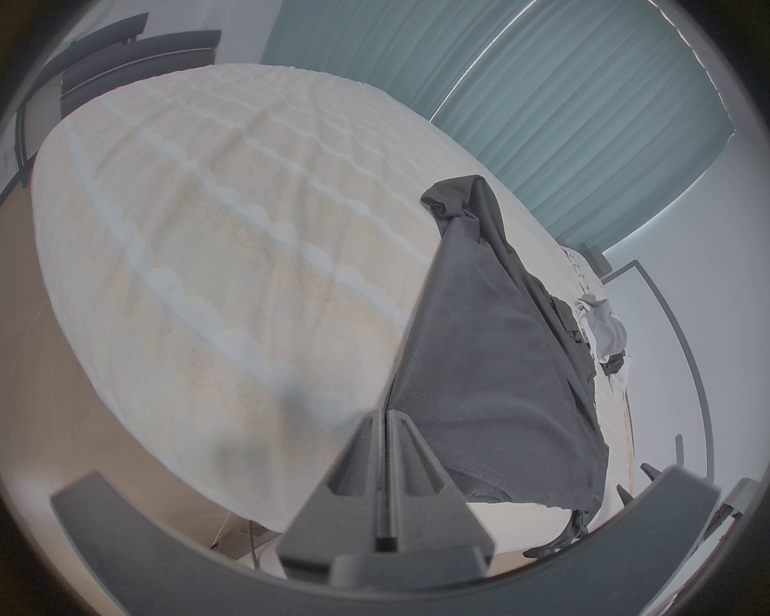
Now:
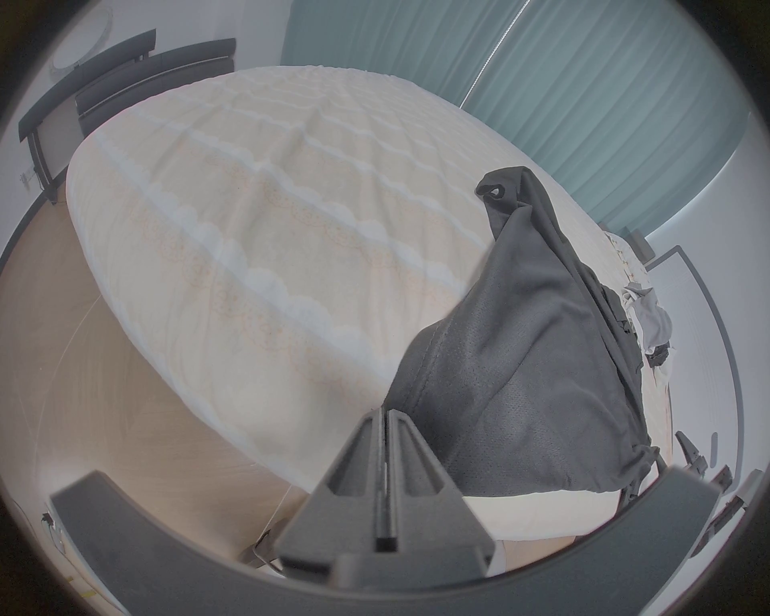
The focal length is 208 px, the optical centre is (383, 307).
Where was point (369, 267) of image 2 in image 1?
[270, 269]
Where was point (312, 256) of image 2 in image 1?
[214, 257]
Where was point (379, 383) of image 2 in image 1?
[263, 391]
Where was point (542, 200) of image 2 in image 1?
[491, 210]
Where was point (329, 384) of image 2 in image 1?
[210, 388]
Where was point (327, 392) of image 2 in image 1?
[207, 396]
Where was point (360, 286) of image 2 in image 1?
[255, 288]
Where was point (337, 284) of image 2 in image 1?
[232, 285]
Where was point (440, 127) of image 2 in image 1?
[397, 136]
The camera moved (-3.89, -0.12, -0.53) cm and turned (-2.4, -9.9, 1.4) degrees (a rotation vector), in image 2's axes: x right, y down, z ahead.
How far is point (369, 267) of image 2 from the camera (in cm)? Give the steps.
Same point in image 1: (270, 269)
Lens distortion: too large to triangulate
Depth ≈ 12.8 cm
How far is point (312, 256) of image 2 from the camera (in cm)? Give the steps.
Same point in image 1: (214, 257)
Lens distortion: too large to triangulate
Depth ≈ 11.8 cm
